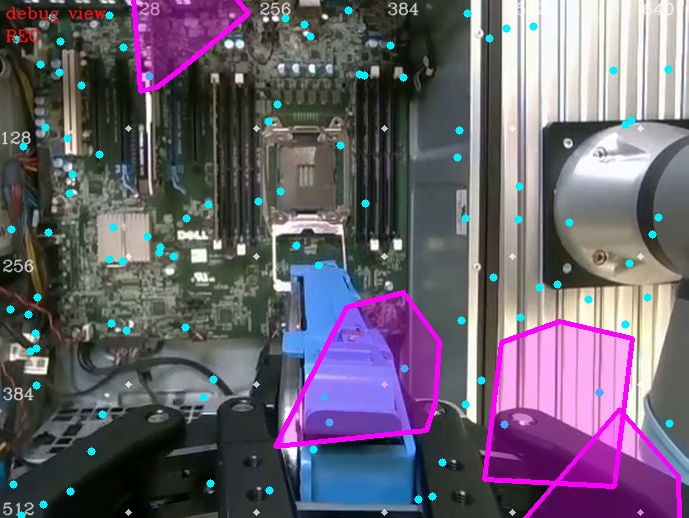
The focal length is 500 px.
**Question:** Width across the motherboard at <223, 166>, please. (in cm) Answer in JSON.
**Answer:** {"estimate_cm": 31.3}

